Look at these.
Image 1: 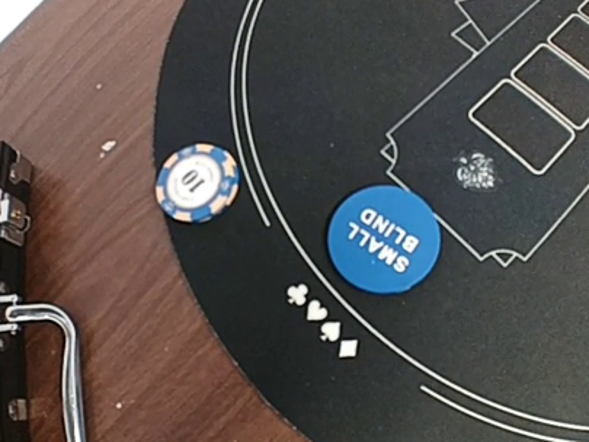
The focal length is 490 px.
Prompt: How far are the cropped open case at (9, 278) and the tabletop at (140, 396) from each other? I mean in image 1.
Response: 4 inches.

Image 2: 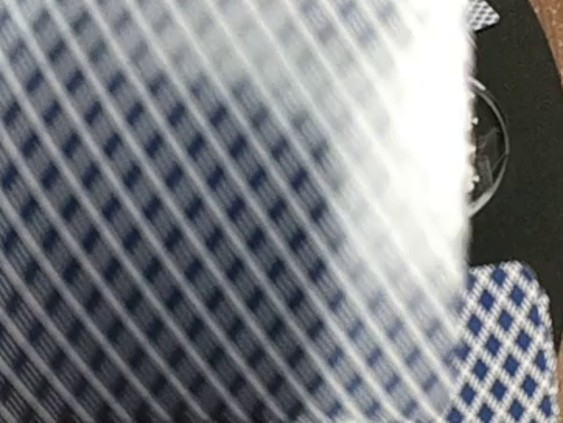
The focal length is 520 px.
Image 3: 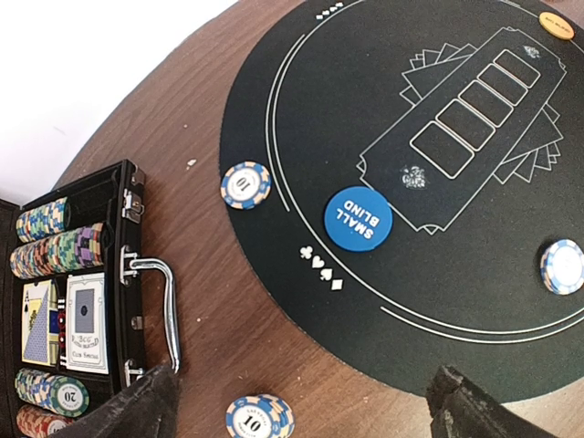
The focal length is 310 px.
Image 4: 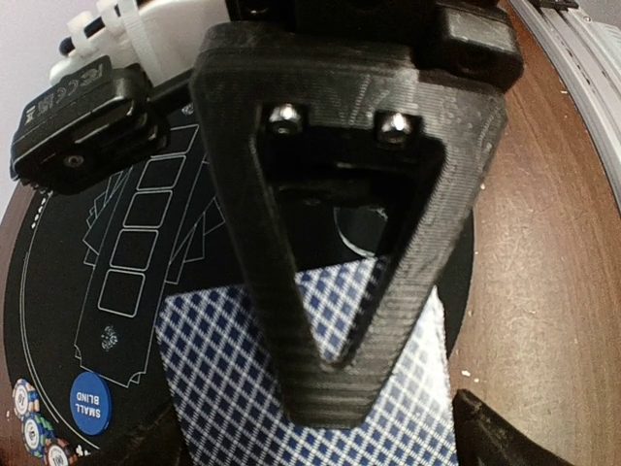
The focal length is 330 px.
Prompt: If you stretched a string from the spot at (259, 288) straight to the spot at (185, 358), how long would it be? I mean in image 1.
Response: 2 inches.

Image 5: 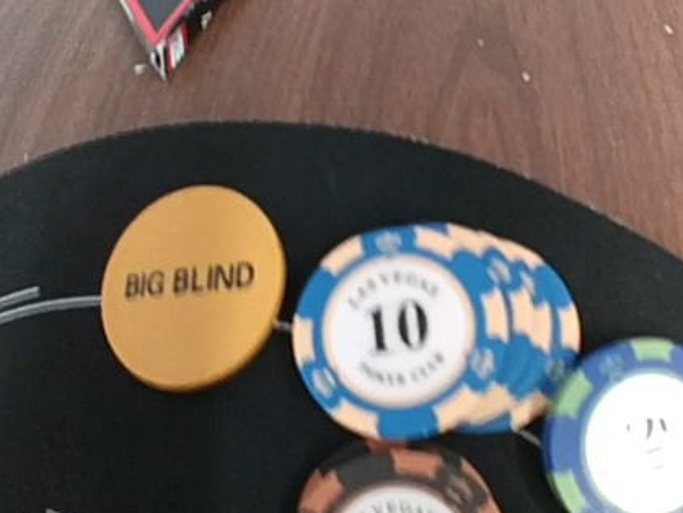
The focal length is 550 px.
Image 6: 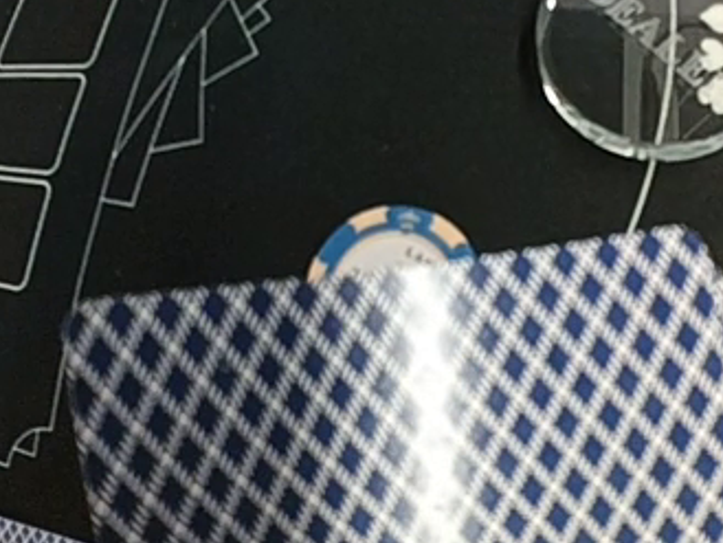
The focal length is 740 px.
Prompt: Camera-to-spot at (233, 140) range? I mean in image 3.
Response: 10 inches.

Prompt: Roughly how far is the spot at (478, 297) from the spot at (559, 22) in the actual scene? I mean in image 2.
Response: 7 inches.

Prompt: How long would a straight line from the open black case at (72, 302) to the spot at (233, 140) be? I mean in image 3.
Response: 9 inches.

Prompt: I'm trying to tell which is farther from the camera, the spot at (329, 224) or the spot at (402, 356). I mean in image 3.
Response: The spot at (329, 224).

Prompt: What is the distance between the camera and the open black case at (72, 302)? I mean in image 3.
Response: 9 inches.

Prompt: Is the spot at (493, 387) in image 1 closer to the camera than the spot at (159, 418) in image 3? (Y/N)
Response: N.

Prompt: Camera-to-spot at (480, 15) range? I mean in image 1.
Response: 10 inches.

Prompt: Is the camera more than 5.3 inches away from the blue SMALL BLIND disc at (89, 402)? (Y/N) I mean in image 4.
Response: Y.

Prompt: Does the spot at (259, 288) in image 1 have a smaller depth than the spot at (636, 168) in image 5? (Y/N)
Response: N.

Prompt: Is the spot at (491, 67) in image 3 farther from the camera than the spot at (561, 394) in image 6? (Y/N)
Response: Y.

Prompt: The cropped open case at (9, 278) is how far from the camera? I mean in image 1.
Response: 9 inches.

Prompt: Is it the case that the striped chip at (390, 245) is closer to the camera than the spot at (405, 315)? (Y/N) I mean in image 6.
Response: N.

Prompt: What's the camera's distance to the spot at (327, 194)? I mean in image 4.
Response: 4 inches.

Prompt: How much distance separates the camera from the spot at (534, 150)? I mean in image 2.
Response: 6 inches.

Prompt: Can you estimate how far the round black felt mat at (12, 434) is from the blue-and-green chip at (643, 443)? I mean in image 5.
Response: 6 inches.

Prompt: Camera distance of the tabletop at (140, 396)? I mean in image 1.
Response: 8 inches.

